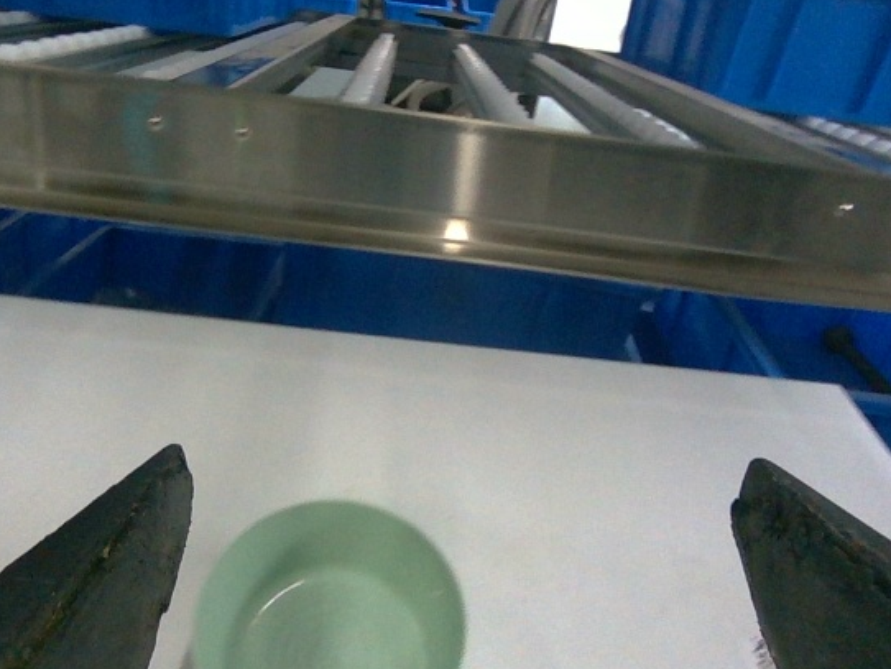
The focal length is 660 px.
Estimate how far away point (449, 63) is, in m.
1.222
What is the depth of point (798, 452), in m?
0.489
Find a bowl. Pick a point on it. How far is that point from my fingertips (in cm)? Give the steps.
Where the fingertips would meet: at (466, 473), depth: about 10.1 cm
Bowl: at (327, 609), depth: about 33.8 cm
Ahead = object depth - fingertip depth = 33.8 - 10.1 = 23.7 cm
Right of the fingertips: about -5.0 cm
Down from the fingertips: about 12.3 cm
Distance = sqrt(ahead^2 + right^2 + down^2) = sqrt(23.7^2 + (-5.0)^2 + 12.3^2) = 27.2 cm
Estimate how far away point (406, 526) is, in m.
0.337
